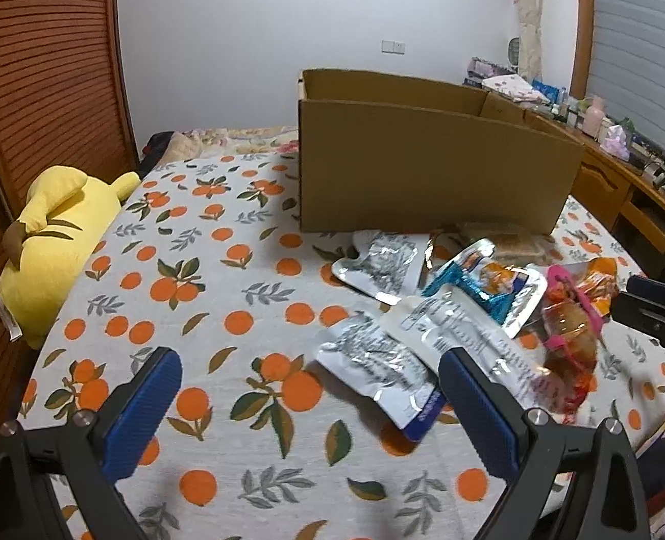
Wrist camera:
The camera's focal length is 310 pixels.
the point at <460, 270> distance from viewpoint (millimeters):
227
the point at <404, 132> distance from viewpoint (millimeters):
222
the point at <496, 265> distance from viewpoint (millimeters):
224
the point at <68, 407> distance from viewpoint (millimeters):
134
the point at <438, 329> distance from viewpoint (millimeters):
187
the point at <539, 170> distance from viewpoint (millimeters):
252
